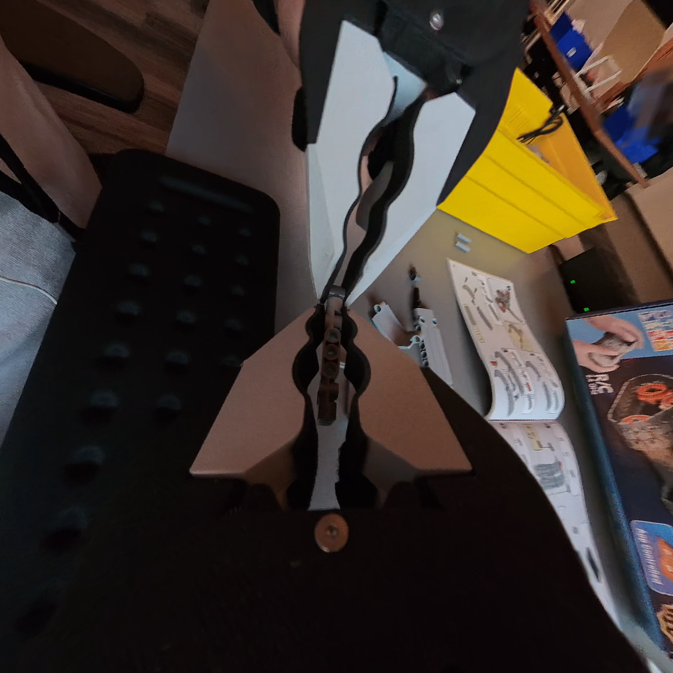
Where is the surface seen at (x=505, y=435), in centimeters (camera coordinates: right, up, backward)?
(15.4, -9.1, -25.7)

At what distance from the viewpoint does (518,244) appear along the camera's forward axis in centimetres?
42.4

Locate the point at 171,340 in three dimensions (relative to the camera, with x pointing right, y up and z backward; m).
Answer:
(-0.080, -0.002, -0.137)

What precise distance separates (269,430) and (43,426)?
0.100 metres

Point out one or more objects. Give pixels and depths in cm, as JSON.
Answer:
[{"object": "black perforated chair", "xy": [164, 291], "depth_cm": 14.4}, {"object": "connector", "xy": [338, 291], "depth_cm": 13.7}, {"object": "printed box", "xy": [637, 400], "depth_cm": 29.8}, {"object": "open instruction booklet", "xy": [510, 346], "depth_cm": 30.8}, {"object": "yellow bin", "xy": [517, 189], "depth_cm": 32.1}]

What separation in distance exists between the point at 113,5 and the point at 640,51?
2566mm

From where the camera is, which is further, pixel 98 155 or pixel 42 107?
pixel 98 155

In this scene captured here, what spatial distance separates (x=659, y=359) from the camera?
0.303 meters

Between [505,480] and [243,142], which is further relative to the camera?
[243,142]

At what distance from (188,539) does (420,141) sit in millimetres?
151

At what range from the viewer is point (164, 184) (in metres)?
0.167

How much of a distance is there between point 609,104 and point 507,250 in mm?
2525

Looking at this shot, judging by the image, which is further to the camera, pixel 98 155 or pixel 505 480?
pixel 98 155

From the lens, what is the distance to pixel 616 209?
4.619 meters

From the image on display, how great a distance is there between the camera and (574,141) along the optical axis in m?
0.424

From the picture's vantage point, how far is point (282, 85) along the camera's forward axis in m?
0.287

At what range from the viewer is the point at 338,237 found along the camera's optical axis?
122 millimetres

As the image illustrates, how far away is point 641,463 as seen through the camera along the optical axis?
0.912 ft
